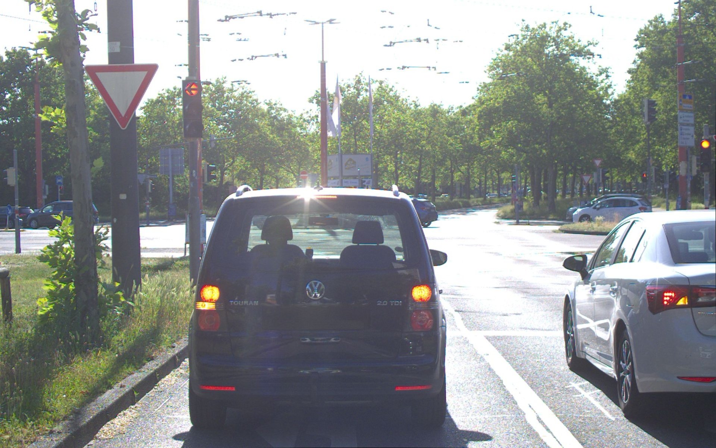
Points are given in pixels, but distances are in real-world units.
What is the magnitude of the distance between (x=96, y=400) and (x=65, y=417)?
2.96 feet

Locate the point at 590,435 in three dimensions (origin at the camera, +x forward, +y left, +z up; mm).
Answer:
(8405, -1542, -1408)

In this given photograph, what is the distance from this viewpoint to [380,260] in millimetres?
8031

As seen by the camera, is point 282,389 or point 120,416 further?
point 120,416

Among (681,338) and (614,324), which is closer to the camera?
(681,338)

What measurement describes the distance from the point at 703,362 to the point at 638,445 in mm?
665

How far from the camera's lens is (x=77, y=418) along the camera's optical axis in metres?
8.26

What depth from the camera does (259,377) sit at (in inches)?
310

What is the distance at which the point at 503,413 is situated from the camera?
30.1ft

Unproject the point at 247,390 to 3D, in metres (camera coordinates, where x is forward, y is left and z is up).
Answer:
(7.99, 0.68, -1.06)

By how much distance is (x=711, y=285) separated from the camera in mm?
8216

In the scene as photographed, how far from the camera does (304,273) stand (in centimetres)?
980

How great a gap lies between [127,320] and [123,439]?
3733 millimetres

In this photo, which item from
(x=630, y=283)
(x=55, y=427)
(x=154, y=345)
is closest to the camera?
(x=55, y=427)

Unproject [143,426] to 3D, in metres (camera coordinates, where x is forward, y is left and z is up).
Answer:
(8.46, 1.40, -1.36)

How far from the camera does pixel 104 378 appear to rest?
32.9 ft

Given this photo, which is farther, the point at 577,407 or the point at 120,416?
the point at 577,407

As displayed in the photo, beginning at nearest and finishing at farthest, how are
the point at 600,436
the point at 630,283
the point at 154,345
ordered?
the point at 600,436
the point at 630,283
the point at 154,345

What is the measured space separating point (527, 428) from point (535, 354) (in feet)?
14.1

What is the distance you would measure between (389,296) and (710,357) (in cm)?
207

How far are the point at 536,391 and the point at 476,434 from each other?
2.05 metres

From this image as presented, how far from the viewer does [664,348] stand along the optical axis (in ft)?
27.5

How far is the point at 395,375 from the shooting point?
7888mm
